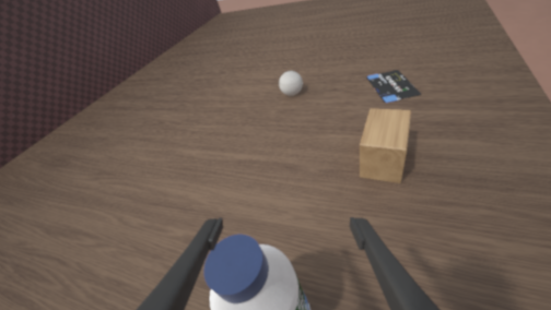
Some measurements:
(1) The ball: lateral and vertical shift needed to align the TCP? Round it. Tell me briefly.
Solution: Translate 1 cm right and 5 cm up.
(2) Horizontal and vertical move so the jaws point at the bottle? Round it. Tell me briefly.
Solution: Translate 1 cm left and 5 cm down.
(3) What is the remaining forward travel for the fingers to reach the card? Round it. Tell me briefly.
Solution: It's 32 cm.
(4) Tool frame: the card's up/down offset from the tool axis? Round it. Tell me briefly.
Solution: The card is 4 cm up.
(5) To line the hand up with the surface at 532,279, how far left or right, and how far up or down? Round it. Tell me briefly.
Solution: Slide 18 cm right and 8 cm down.
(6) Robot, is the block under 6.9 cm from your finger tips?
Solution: no
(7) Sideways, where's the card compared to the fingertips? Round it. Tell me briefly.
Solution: Should be 17 cm right.
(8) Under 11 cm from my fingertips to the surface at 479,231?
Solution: no
